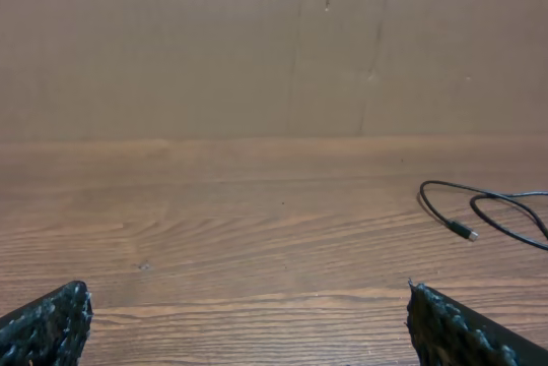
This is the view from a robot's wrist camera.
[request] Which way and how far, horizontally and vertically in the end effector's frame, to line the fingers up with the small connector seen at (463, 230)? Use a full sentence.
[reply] The in-plane displacement from the gripper axis to the small connector seen at (463, 230) amounts to 24.7 centimeters to the right and 14.7 centimeters down.
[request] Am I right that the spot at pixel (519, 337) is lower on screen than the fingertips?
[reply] Yes.
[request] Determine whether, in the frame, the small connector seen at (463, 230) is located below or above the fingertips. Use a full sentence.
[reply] The small connector seen at (463, 230) appears above the fingertips in the frame.
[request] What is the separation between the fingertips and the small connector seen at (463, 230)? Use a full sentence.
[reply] The distance from the fingertips to the small connector seen at (463, 230) is 38.3 centimeters.
